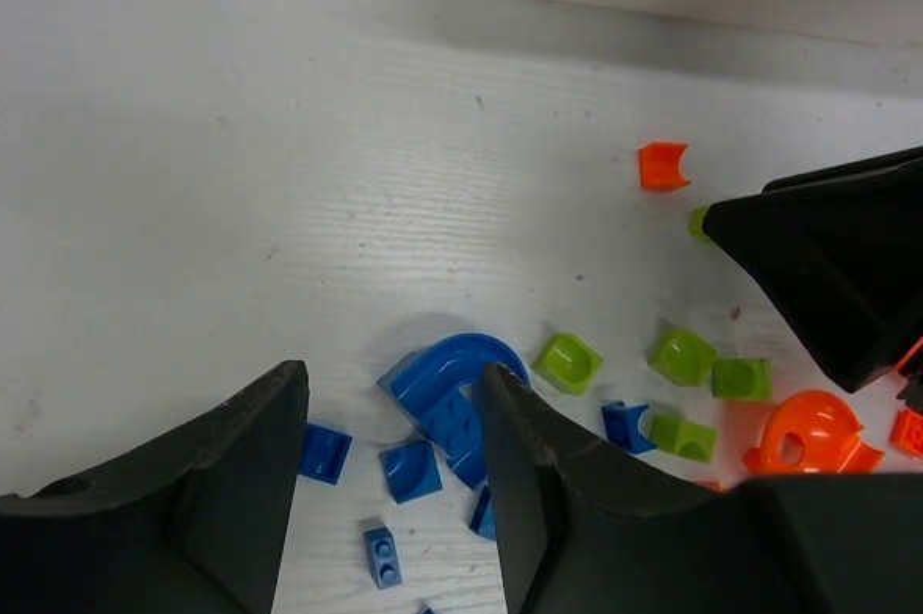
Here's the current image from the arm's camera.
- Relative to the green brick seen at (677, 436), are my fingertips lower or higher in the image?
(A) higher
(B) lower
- A
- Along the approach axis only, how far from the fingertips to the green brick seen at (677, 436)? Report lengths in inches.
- 0.7 in.
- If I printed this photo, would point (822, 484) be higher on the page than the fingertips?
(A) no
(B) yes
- A
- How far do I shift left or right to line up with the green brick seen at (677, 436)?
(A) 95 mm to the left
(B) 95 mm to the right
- B
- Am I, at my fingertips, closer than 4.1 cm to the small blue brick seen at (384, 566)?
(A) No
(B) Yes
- A
